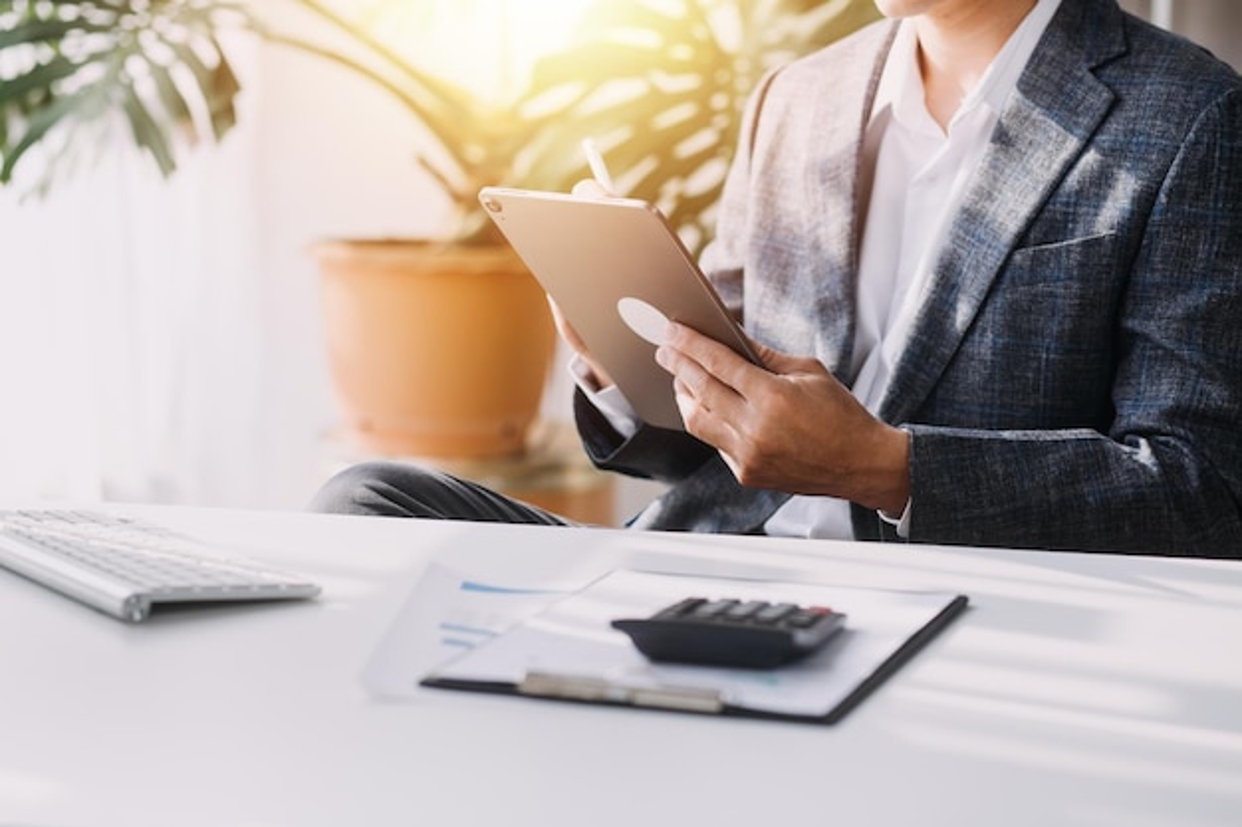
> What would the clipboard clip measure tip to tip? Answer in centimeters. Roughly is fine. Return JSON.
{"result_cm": 11}
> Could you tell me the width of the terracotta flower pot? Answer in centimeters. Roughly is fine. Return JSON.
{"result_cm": 32}
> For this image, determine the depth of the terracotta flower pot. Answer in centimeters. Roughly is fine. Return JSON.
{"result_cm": 347}
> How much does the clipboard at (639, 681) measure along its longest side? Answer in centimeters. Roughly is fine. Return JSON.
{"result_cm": 29}
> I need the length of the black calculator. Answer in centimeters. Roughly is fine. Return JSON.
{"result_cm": 12}
